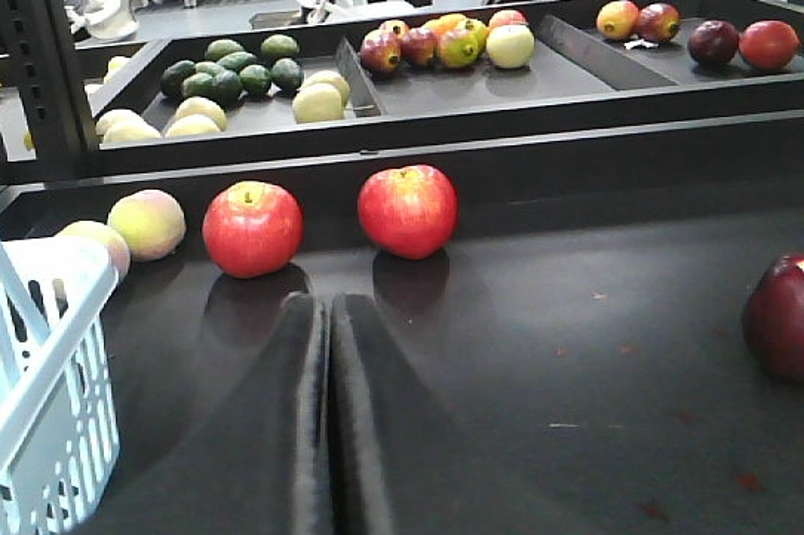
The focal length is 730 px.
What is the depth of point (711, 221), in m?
0.730
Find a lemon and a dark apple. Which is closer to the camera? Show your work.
Lemon: pixel (318, 102), depth ≈ 104.2 cm
Dark apple: pixel (407, 203), depth ≈ 68.8 cm
Depths: 68.8 < 104.2
Answer: dark apple
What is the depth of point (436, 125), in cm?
90.3
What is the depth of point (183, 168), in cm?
91.9
